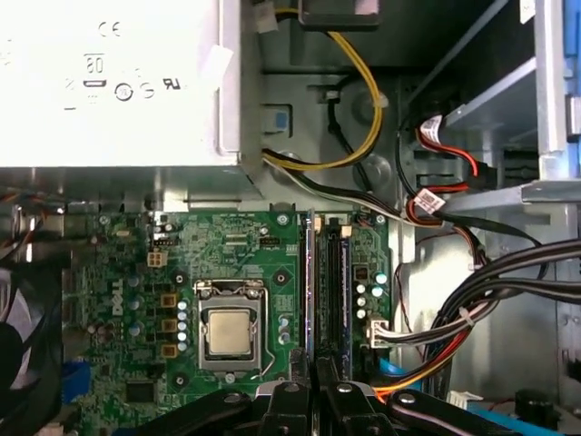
To get to the black fan, must the square chip socket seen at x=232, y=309 move right or left in the picture? left
Looking at the gripper camera image, is the square chip socket narrower than 0.02 meters? Return a boolean. false
